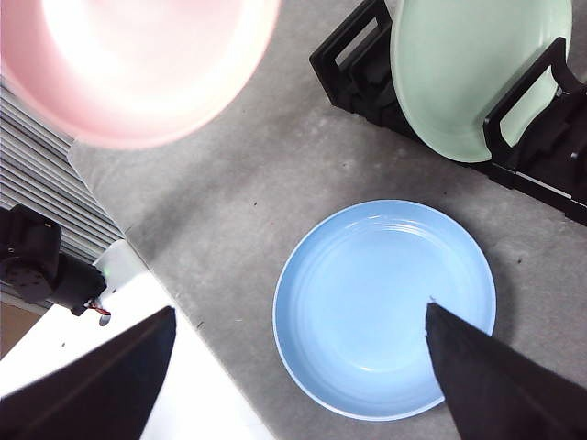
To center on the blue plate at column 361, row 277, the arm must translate right.
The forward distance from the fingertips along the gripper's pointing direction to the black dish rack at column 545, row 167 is 0.261 metres.
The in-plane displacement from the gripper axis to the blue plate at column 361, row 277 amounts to 0.059 metres right and 0.125 metres down.
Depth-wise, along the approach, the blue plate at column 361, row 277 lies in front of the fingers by 0.247 metres.
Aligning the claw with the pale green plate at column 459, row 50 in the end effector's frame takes 0.139 metres right and 0.078 metres up.
